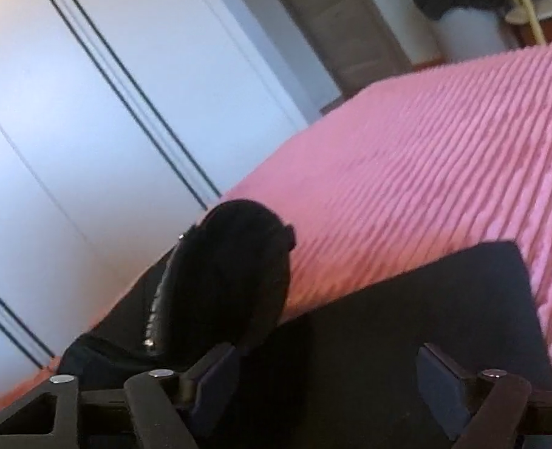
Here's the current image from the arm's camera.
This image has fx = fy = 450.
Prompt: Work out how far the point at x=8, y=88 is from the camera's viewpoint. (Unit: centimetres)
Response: It's 131.1 centimetres away.

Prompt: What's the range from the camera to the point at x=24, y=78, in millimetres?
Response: Maybe 1326 millimetres.

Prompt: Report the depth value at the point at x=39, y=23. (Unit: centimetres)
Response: Somewhere near 132.3 centimetres.

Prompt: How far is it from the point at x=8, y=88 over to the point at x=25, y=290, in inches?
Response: Around 26.8 inches, point to point.

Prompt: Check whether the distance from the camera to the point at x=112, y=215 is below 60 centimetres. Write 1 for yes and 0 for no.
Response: 0

